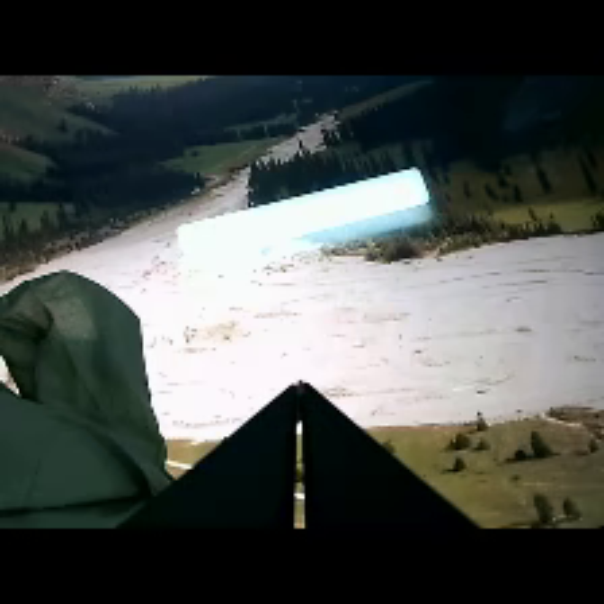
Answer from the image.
<question>Quick one: depth of the spot at pixel column 470, row 397 in millimetres? No need to be exact. Digits only.</question>
<answer>541</answer>
<question>Quick one: depth of the spot at pixel column 359, row 136 in millimetres? No need to be exact. Digits only.</question>
<answer>602</answer>
<question>Quick one: depth of the spot at pixel column 168, row 173 in millimetres? No need to be exact. Digits only.</question>
<answer>570</answer>
<question>Quick one: depth of the spot at pixel column 403, row 200 in millimetres? No need to be exact. Digits only.</question>
<answer>589</answer>
<question>Quick one: depth of the spot at pixel column 432, row 311 in millimetres? No need to be exact. Digits only.</question>
<answer>559</answer>
